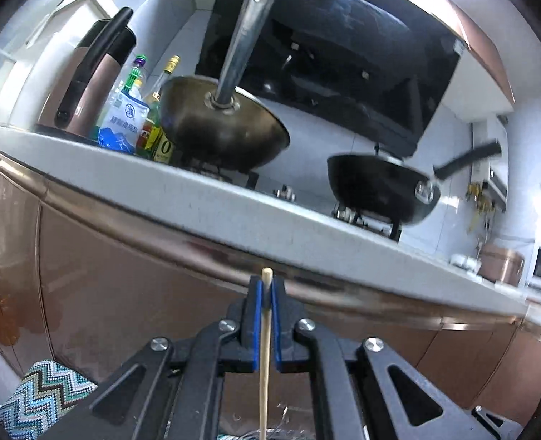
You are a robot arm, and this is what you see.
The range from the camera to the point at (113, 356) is 0.186 m.
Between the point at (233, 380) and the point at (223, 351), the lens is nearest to the point at (223, 351).
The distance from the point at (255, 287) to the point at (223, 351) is 0.045 m.
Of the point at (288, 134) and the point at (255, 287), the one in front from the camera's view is the point at (255, 287).
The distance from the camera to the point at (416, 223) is 0.468 m.
